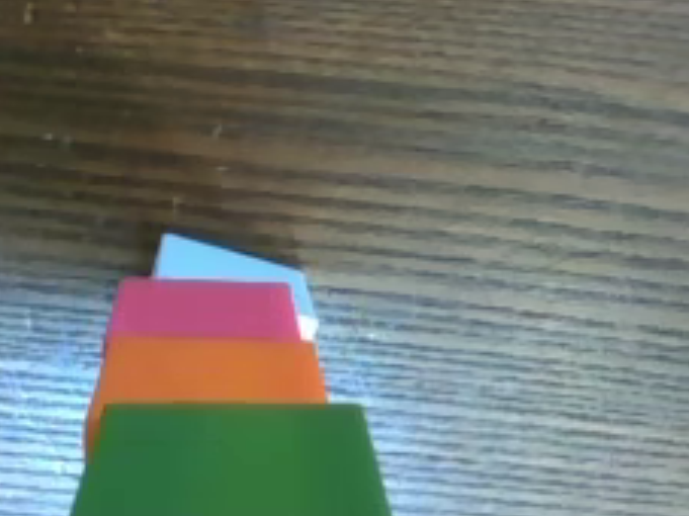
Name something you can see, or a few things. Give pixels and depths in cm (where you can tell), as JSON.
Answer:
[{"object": "orange cube", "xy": [207, 377], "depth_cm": 11.0}, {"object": "pale cube", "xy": [238, 265]}]

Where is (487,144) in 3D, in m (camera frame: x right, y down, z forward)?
(0.023, -0.019, 0.176)

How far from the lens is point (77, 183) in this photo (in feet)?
0.55

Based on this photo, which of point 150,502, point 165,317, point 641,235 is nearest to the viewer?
point 150,502

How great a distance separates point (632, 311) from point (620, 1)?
0.05 meters

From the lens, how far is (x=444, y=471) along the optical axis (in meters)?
0.19

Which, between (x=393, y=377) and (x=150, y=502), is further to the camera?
(x=393, y=377)

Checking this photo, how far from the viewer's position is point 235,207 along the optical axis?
17.3cm

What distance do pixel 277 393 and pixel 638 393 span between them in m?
0.10

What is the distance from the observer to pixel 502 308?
0.18 m

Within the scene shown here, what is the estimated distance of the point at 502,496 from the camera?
0.641 feet

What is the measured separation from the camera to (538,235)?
0.18 m

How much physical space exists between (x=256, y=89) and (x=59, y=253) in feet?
0.15

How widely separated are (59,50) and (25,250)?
0.114 feet

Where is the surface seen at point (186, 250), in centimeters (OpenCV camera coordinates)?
(-2.8, -0.1, 17.2)

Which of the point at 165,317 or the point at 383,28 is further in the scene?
the point at 383,28

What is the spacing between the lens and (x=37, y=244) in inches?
6.70

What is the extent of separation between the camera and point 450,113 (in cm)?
17.4
